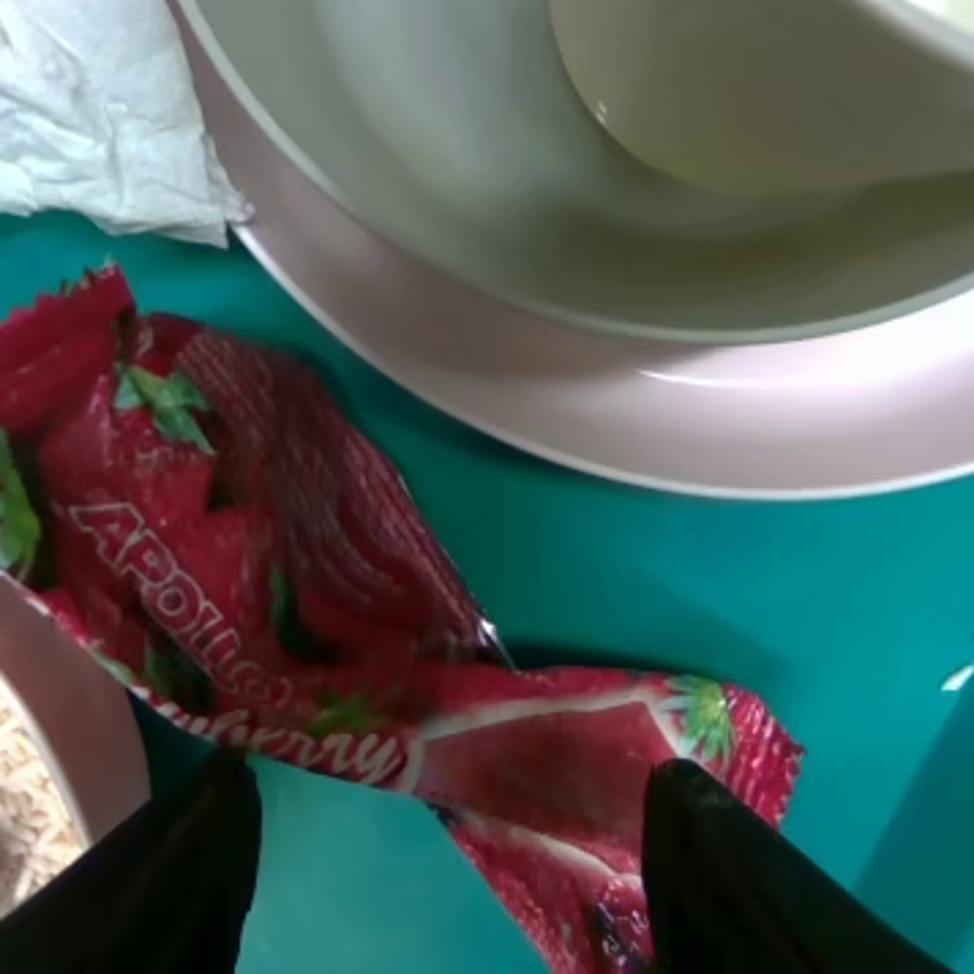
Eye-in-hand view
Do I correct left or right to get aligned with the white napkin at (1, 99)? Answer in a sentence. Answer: To bring the tool in line with the white napkin, nudge it left.
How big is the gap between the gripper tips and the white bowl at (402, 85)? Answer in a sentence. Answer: The white bowl at (402, 85) is located 96 mm from the end effector's fingertips.
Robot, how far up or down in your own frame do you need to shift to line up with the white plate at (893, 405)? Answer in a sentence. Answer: Relative to where the jaws point in the wrist view, the white plate at (893, 405) is 27 mm up.
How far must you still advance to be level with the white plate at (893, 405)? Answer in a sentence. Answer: The white plate at (893, 405) lies ahead of the gripper tips, along the gripper axis, by 48 mm.
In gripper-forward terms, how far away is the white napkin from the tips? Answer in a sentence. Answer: The approach depth from the fingertips to the white napkin is about 38 mm.
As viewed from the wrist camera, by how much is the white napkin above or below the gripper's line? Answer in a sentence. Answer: For the arm to point straight at the white napkin, its up/down shift in the gripper's own frame is 68 mm up.
